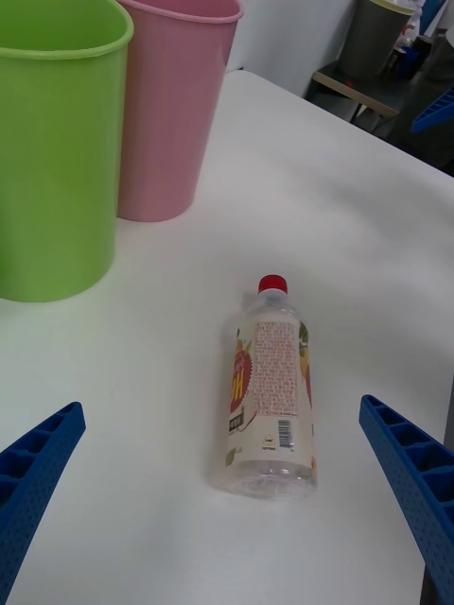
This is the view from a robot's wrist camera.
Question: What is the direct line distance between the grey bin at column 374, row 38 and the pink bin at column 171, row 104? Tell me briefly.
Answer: The distance is about 1339mm.

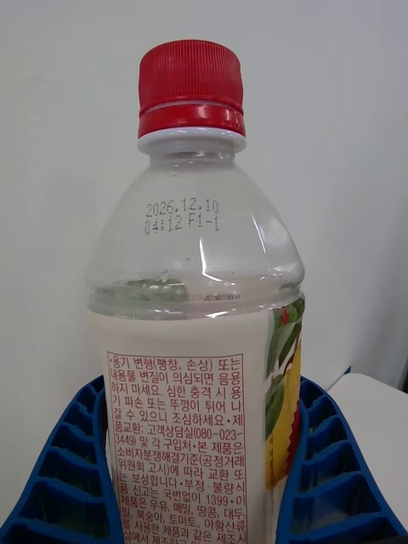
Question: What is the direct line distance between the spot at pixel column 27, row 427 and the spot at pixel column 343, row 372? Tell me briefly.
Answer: The distance is about 595mm.

